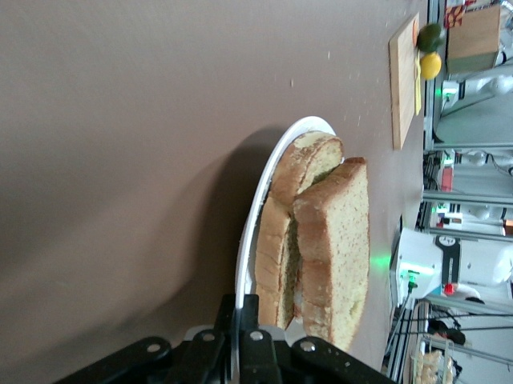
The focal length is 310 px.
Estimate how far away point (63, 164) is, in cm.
11.4
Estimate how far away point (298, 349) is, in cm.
10.8
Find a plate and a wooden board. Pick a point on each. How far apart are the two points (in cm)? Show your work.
Plate: at (244, 275), depth ≈ 15.1 cm
Wooden board: at (401, 46), depth ≈ 64.0 cm
Offset in the image plane ≈ 46.4 cm
Depth offset = 64.0 - 15.1 = 48.9 cm
Total distance = √(offset in the image plane² + depth offset²) = √(46.4² + 48.9²) = 67.4 cm
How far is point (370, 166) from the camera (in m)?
0.524
